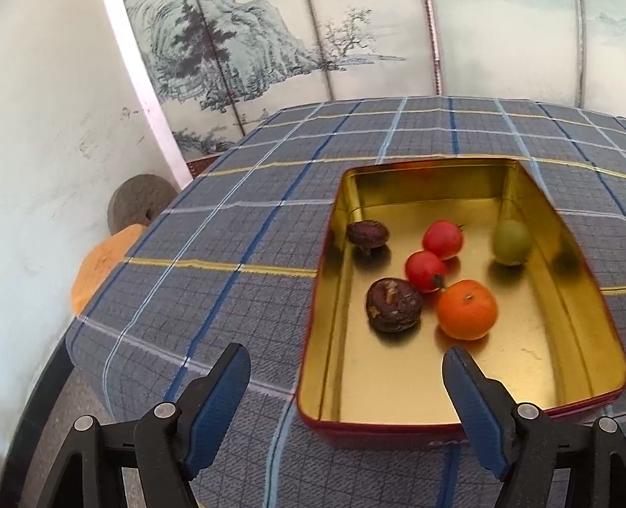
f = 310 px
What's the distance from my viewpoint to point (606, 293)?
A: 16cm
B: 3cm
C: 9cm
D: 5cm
A
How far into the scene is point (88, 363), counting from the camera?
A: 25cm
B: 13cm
A
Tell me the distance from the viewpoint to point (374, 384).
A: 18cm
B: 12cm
A
